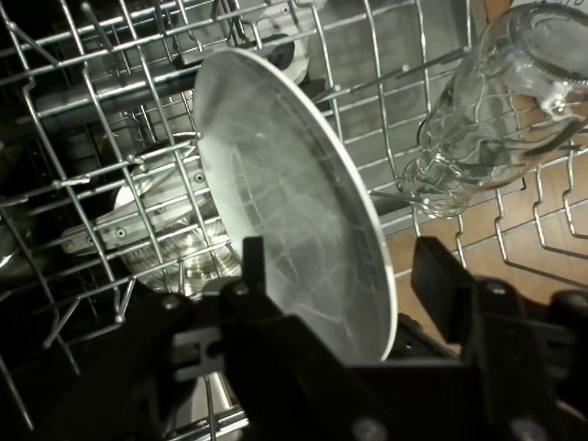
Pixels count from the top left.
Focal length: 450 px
the surface at [387, 145] depth (centimetres): 39
the surface at [218, 268] depth from viewpoint (centimetres): 35
the surface at [190, 54] vs the surface at [431, 199] farther: surface at [431, 199]
the surface at [465, 33] compared to the surface at [71, 53], nearer: surface at [71, 53]
